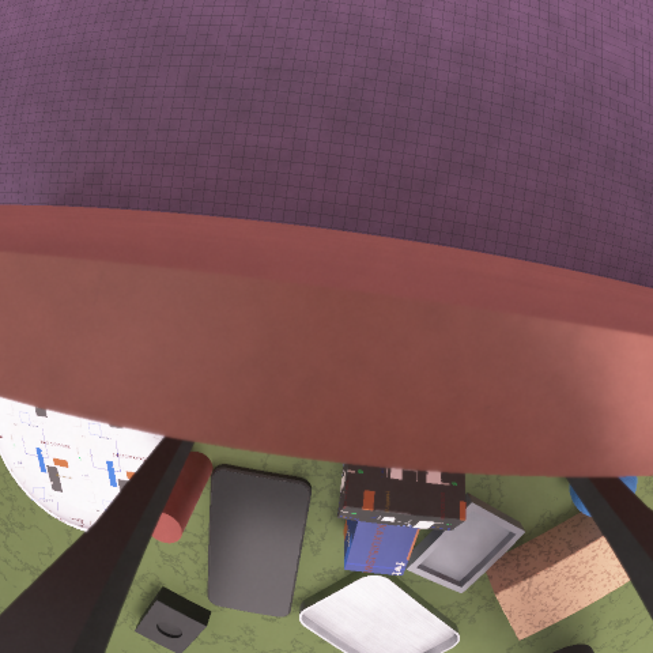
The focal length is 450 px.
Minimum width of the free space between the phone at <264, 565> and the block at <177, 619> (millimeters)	20
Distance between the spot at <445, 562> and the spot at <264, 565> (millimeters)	152
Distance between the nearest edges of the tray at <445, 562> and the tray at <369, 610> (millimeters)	18
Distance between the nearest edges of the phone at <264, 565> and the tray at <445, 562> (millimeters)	87
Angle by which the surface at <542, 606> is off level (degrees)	0
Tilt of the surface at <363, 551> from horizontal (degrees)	0
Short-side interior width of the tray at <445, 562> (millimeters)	52
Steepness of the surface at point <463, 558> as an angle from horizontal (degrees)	0
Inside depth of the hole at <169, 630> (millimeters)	4
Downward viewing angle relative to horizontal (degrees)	77
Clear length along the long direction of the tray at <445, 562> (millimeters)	69
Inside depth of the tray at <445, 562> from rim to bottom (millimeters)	8
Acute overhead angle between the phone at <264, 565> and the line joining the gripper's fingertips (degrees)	81
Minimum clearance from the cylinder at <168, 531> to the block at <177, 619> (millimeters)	139
